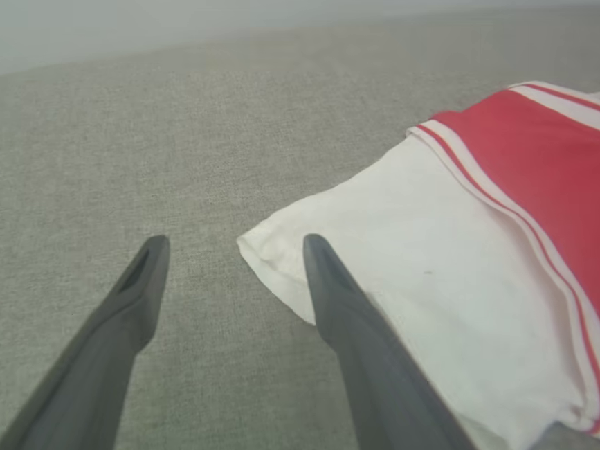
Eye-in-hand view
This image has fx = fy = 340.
Can you tell how far the spot at pixel column 193, row 72 is from the camera?

About 256 millimeters

What is the distance between the camera and the spot at pixel column 475, row 133?

About 208 millimeters

Does the spot at pixel column 275, row 298 or the spot at pixel column 415, row 151 sit farther from the camera?

The spot at pixel column 415, row 151

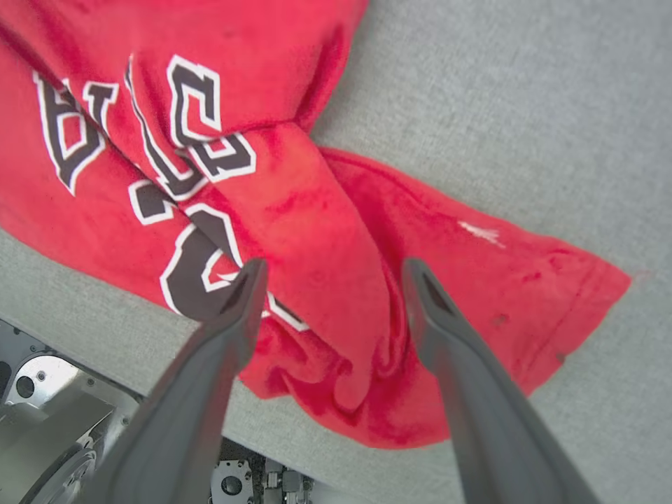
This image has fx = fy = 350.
Can you tell how far the spot at pixel column 56, row 240 is from the camera?

About 156 millimeters

What is the distance between the camera and the spot at pixel column 459, row 358?

About 76 millimeters

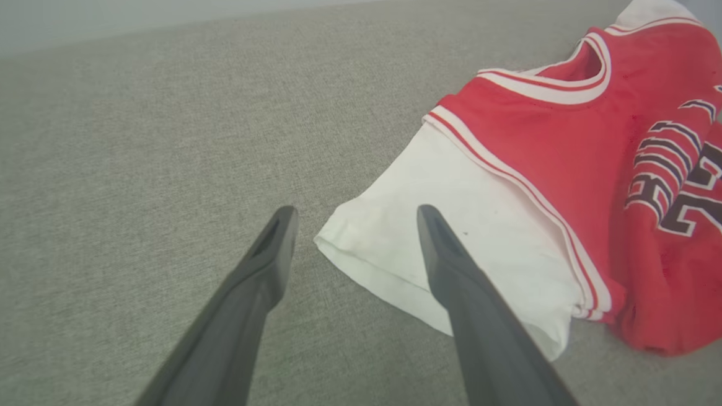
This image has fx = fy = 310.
Can you tell how far the spot at pixel column 659, row 263 is from the camera?

About 154 millimeters

What is the distance between the camera and the spot at pixel column 428, row 134?

About 213 millimeters

